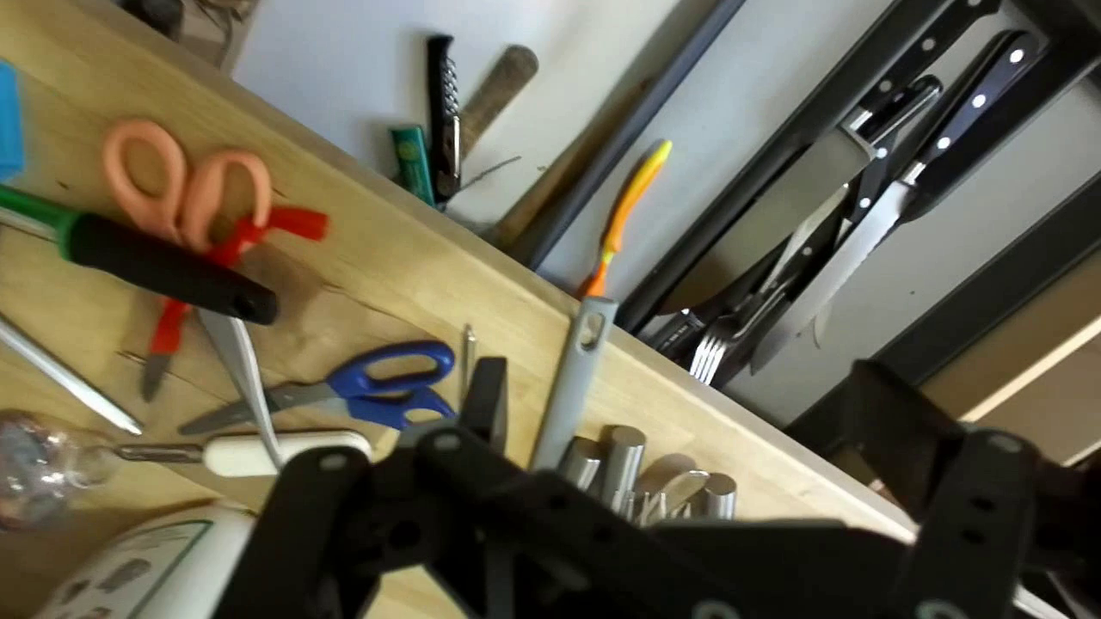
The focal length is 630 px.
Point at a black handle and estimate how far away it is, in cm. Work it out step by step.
Position in the image: (108, 248)
Endpoints: (161, 293), (178, 247)
Size in the image = √((178 - 161)² + (293 - 247)²) = 49 px
True size ≈ 2.6 cm
Distance from the camera = focal length × true size / size in the image = 630 × 2.6 / 49 = 33.4 cm
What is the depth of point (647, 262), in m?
0.56
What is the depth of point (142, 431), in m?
0.44
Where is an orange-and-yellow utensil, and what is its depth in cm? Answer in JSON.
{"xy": [643, 177], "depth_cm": 51.0}
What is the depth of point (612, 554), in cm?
8.0
